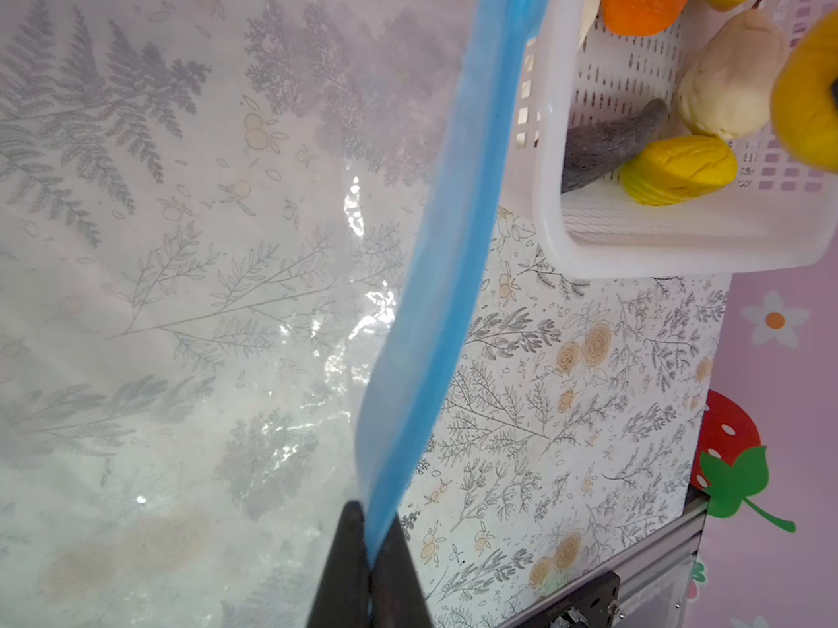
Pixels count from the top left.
1. How far off is the lemon from whoever took this picture? Report lengths in metres. Format: JSON
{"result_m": 0.324}
2. Across, is the lemon bigger than 0.12 m? Format: JSON
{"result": false}
3. At what distance from the camera does the pale garlic appear? Report lengths in metres. Format: JSON
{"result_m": 0.331}
4. Longest visible extent of the lemon? Report lengths in metres. Format: JSON
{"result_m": 0.094}
